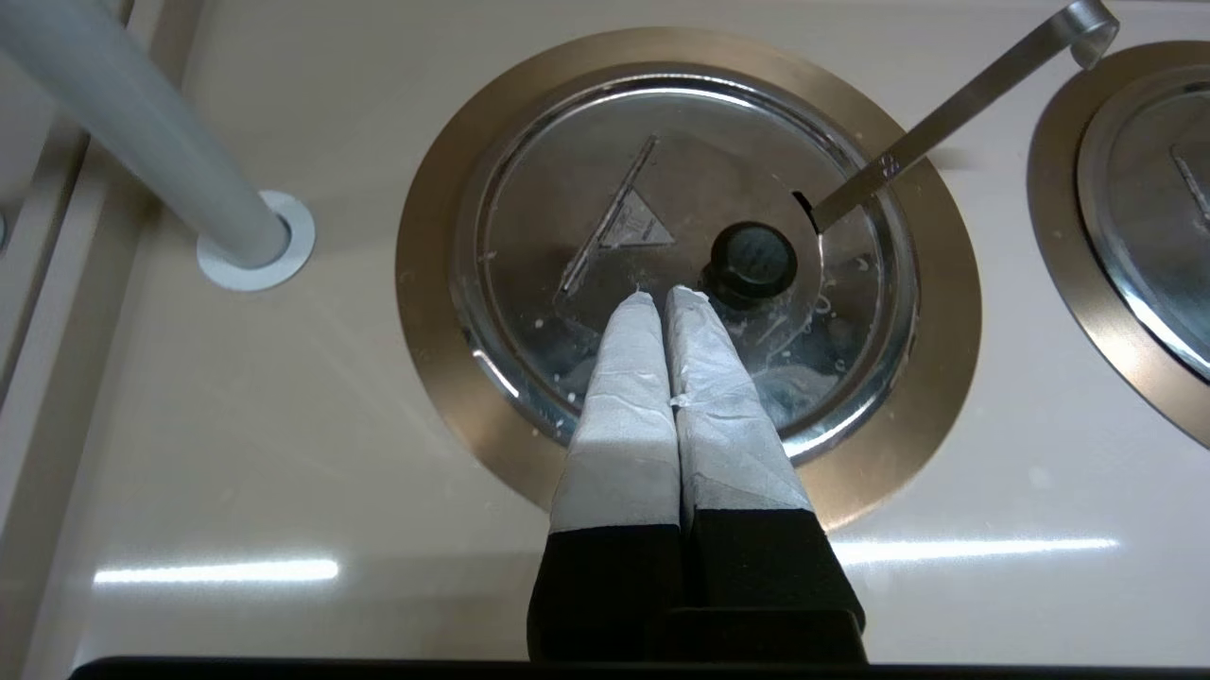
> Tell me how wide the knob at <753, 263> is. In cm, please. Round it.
5
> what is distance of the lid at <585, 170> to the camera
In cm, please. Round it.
35
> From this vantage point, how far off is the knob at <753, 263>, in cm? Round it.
31
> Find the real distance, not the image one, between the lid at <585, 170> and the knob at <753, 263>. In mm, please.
111
